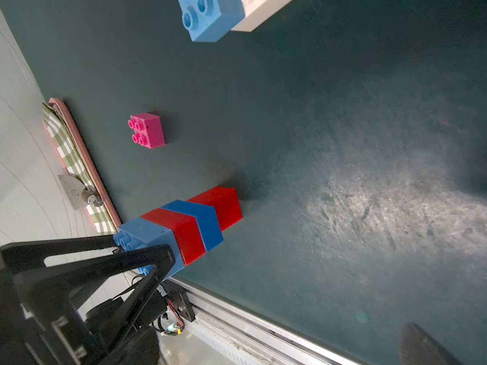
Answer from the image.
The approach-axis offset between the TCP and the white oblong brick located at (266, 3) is 10.7 cm.
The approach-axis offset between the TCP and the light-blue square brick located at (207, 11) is 10.2 cm.
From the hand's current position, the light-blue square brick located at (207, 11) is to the left.
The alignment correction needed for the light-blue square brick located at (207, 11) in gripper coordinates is 3.6 cm to the left and 11.4 cm up.
